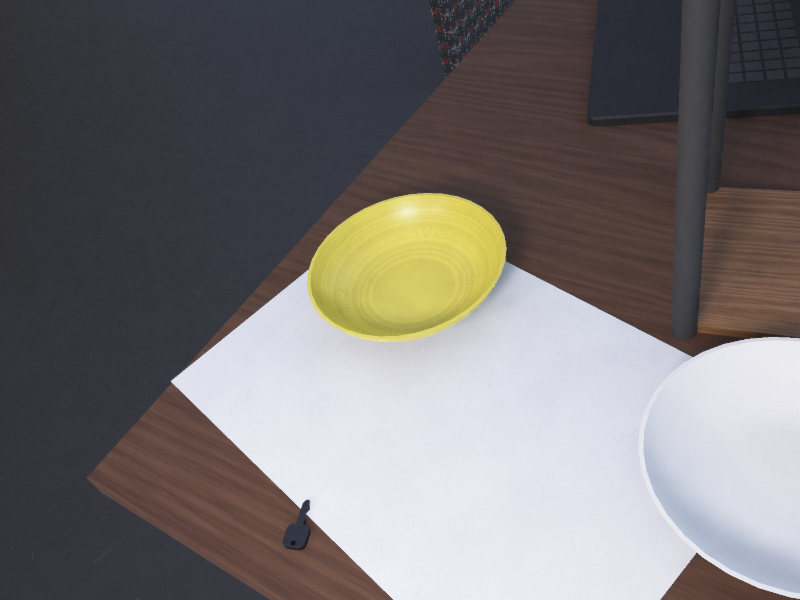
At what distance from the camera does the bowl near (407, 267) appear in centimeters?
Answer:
Roughly 72.4 cm from the viewpoint.
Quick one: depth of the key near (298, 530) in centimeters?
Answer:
Somewhere near 56.4 cm.
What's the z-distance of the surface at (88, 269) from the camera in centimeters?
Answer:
Roughly 213.8 cm.
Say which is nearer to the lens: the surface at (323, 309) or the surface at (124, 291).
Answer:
The surface at (323, 309) is closer.
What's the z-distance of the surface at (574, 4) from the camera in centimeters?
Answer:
Around 98.9 cm.
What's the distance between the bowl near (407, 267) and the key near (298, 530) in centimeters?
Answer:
About 26.8 cm apart.
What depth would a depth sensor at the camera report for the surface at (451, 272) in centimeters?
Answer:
Close to 70.6 cm.
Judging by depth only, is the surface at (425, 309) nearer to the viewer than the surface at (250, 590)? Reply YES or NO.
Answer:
YES
